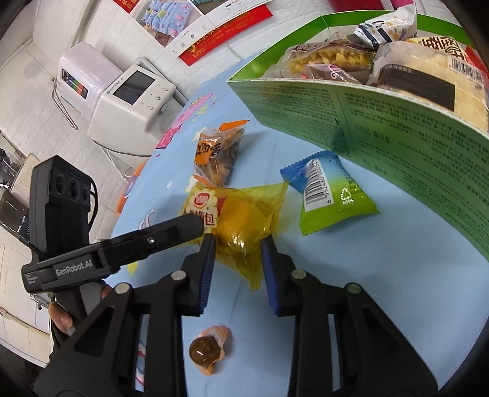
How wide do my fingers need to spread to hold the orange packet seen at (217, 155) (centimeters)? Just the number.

4.6

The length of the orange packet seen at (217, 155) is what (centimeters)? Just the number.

6.5

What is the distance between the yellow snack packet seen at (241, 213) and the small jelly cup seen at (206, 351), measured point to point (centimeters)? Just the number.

10.6

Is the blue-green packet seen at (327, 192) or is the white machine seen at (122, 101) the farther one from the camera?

white machine

